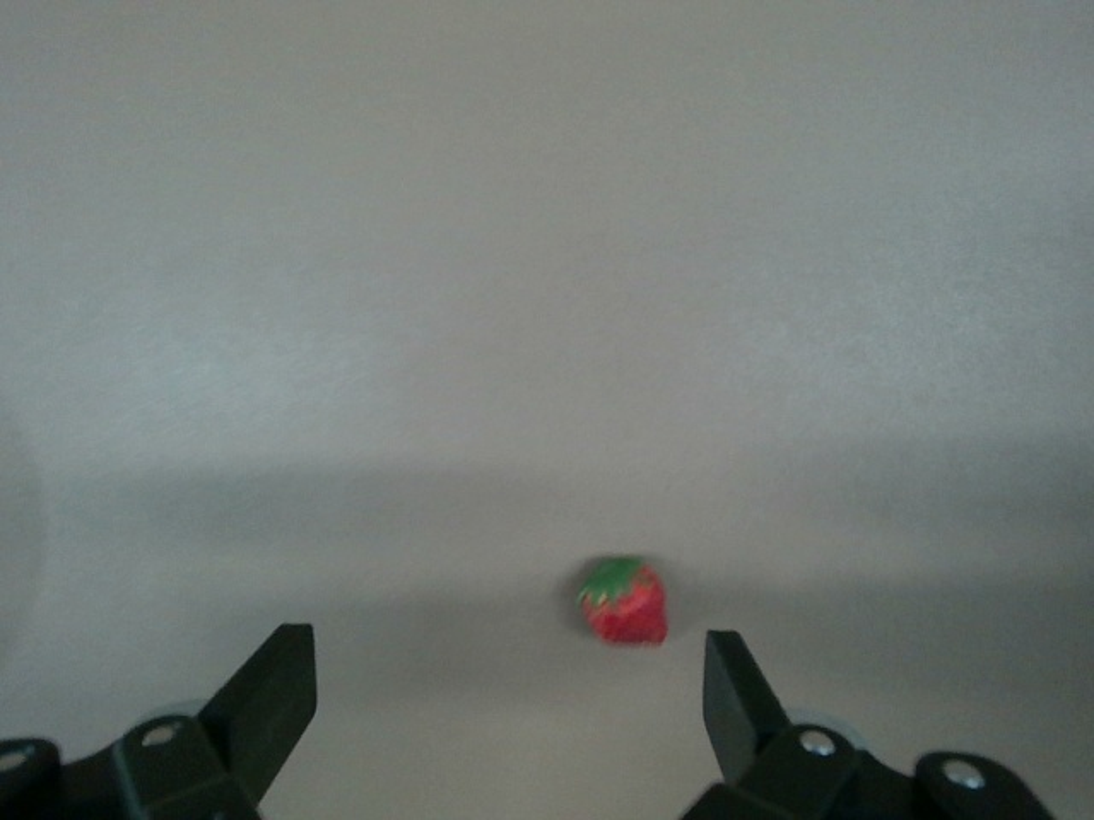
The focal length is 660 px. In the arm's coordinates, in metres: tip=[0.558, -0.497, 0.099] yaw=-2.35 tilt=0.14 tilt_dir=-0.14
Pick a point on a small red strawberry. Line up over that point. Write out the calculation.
Small red strawberry: pixel (621, 598)
Going straight down, the gripper lands at: (548, 580)
Offset right in the image ≈ 0.028 m
Offset up in the image ≈ -0.002 m
Image right, in the arm's axes = (cos(yaw), sin(yaw)) = (cos(-2.35), sin(-2.35)) = (-0.703, -0.711)
Image up, in the arm's axes = (-sin(yaw), cos(yaw)) = (0.711, -0.703)
Move = offset right × image right + offset up × image up = 0.028 × (-0.703, -0.711) + (-0.002) × (0.711, -0.703) = (-0.021, -0.019) m
Goal = tip + move = (0.558, -0.497) + (-0.021, -0.019) = (0.537, -0.516) m
Distance to move = √((-0.021)² + (-0.019)²) = 0.028 m
Lined up before the move (within 0.02 m)? 0.028 ≥ 0.02, so no
